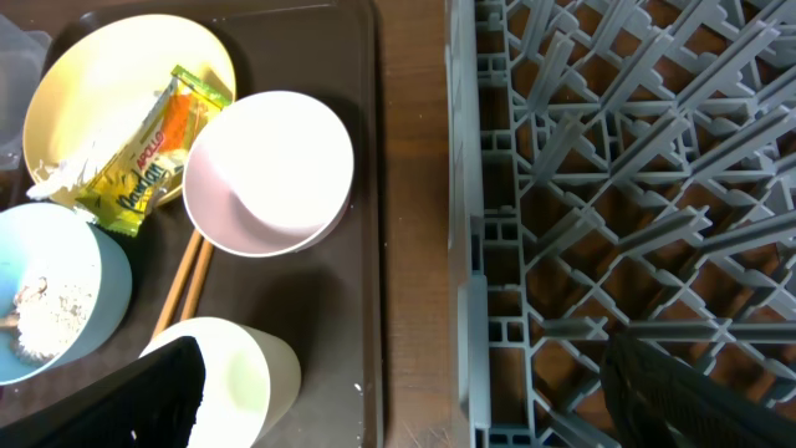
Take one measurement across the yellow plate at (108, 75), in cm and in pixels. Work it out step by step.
Real size ≈ 17.5 cm
Edges: (25, 124), (219, 41)
Size in pixels = √((219 − 25)² + (124 − 41)²) = 211 px
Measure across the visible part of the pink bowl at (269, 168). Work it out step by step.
Real size ≈ 11.5 cm
Edges: (184, 174), (352, 174)
Size in pixels = 352 − 184 = 168 px
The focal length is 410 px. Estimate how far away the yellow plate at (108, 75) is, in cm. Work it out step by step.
Distance from the camera = focal length × real size / size in pixels = 410 × 17.5 / 211 = 34.0 cm
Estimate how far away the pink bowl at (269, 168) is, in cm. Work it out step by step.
Distance from the camera = focal length × real size / size in pixels = 410 × 11.5 / 168 = 28.1 cm
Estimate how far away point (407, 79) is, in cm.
33.0
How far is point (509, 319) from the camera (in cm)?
25.7
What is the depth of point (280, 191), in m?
0.308
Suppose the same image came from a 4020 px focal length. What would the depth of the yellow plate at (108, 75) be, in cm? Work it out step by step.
Distance from the camera = focal length × real size / size in pixels = 4020 × 17.5 / 211 = 333.4 cm
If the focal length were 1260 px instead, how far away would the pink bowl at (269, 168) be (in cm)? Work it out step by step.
Distance from the camera = focal length × real size / size in pixels = 1260 × 11.5 / 168 = 86.2 cm
